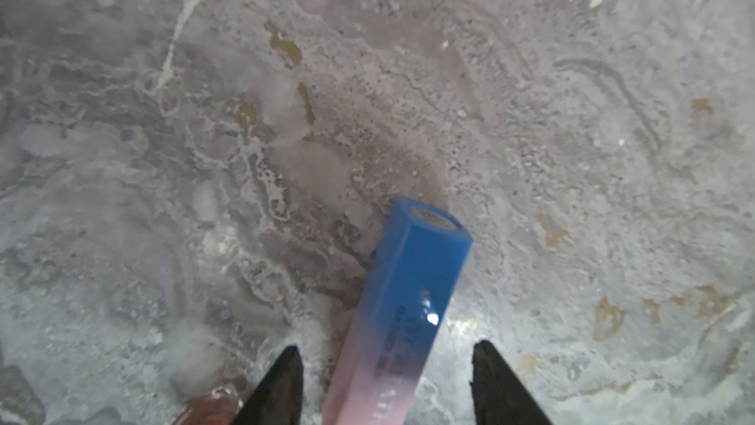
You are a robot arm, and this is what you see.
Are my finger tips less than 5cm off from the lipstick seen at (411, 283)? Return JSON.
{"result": true}
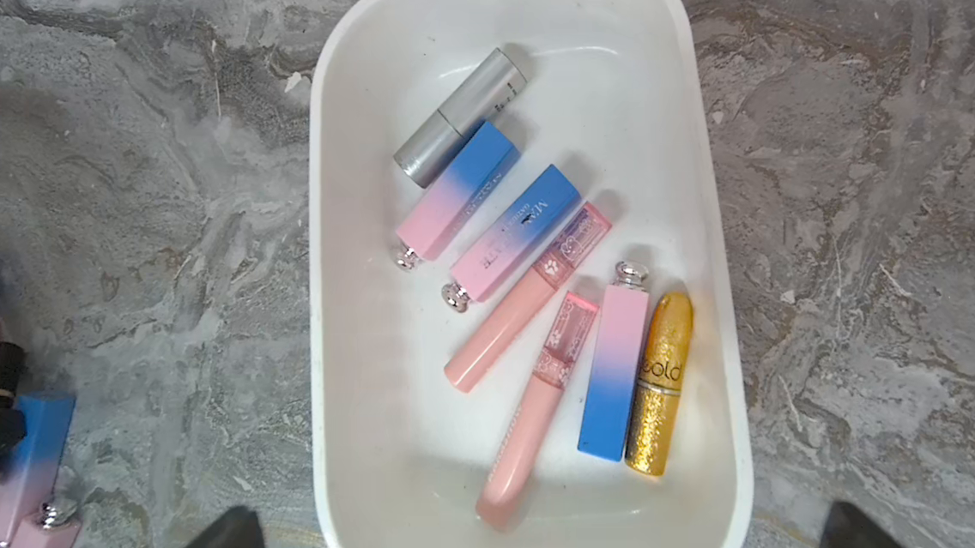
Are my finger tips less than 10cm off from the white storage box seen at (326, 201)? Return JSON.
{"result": false}
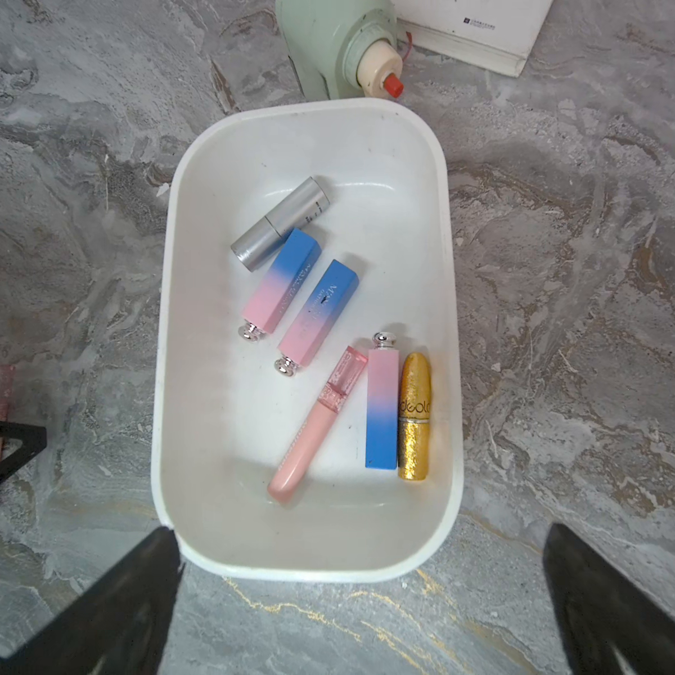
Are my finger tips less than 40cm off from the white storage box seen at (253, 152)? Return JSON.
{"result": true}
